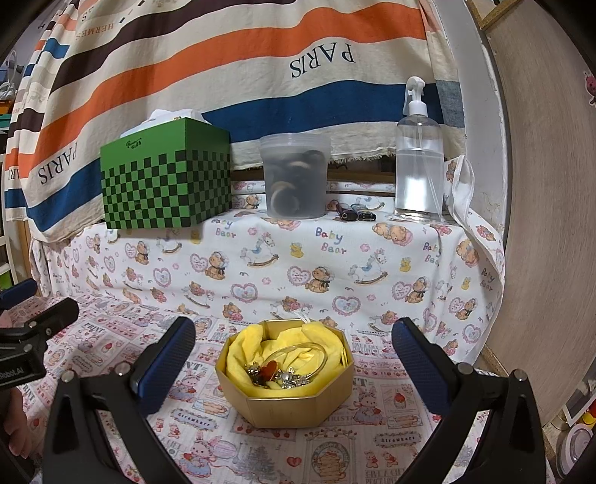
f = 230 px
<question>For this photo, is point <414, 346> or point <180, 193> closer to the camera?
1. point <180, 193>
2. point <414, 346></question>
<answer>2</answer>
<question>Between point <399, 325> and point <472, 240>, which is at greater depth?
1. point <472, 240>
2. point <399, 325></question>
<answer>1</answer>
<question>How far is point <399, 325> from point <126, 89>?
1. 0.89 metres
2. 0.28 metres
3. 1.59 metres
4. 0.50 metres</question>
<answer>4</answer>
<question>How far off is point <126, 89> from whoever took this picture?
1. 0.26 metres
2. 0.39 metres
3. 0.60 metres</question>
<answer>1</answer>
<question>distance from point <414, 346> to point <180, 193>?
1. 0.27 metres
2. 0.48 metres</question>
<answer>1</answer>
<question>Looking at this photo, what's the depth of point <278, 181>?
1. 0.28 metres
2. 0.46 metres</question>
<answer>1</answer>
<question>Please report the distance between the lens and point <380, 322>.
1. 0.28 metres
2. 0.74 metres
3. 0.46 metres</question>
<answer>1</answer>
